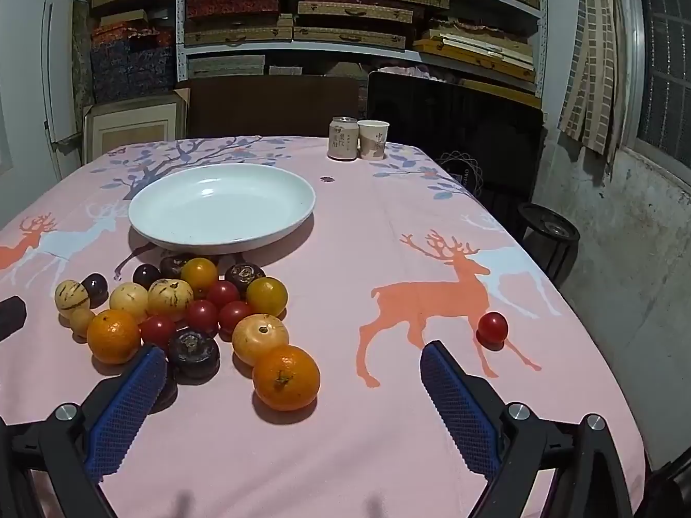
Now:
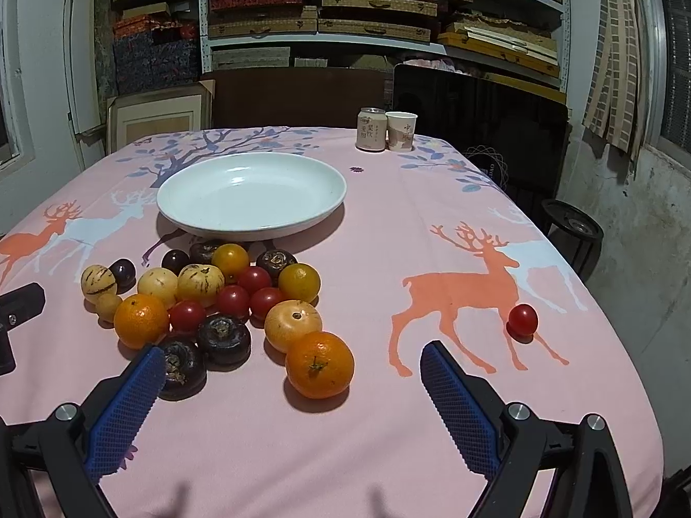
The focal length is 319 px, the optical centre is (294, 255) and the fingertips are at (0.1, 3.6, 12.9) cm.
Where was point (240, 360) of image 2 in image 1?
[209, 374]
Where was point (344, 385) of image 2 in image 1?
[311, 397]
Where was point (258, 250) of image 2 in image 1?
[227, 263]
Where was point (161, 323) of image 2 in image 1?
[132, 338]
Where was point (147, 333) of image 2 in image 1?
[119, 348]
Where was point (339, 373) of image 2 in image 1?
[305, 386]
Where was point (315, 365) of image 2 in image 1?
[280, 379]
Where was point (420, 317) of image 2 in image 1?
[388, 328]
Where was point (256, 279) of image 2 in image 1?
[225, 293]
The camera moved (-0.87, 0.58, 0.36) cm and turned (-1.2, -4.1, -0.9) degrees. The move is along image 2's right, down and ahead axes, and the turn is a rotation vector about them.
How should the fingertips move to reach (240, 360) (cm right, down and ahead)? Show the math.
Same point in image 1: (209, 374)
Lens distortion: small
Without the rotation = (209, 374) rotated by (1.2, 4.1, 0.9) degrees = (232, 363)
Disparity in x = 232 - 240 = -8 px, too small to triangulate
Estimated depth ~ 22.7 cm
Right of the camera ~ -4.0 cm
Down from the camera ~ 7.8 cm
Offset = (right, down, depth) - fingertips = (-4.0, 7.8, 22.7) - (0.1, 3.6, 12.9) = (-4.1, 4.2, 9.8) cm
Would the fingertips close on that exact spot? no
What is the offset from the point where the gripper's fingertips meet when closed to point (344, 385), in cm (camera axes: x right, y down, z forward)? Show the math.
Same point in image 1: (311, 397)
Lens distortion: too large to triangulate
Estimated depth ~ 19.3 cm
Right of the camera ~ 3.3 cm
Down from the camera ~ 8.4 cm
Offset = (right, down, depth) - fingertips = (3.3, 8.4, 19.3) - (0.1, 3.6, 12.9) = (3.2, 4.8, 6.4) cm
Would the fingertips close on that exact spot? no
